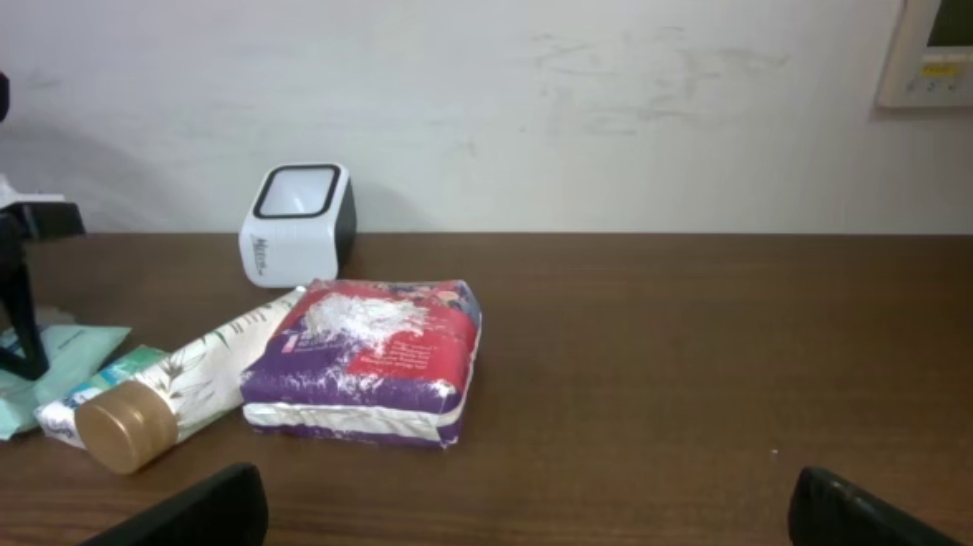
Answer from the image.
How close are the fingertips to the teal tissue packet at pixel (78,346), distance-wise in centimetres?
approx. 40.9 cm

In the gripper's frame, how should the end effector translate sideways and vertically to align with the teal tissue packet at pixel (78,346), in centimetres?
30.9 cm left, then 11.2 cm down

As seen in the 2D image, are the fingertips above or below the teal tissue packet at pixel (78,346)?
below

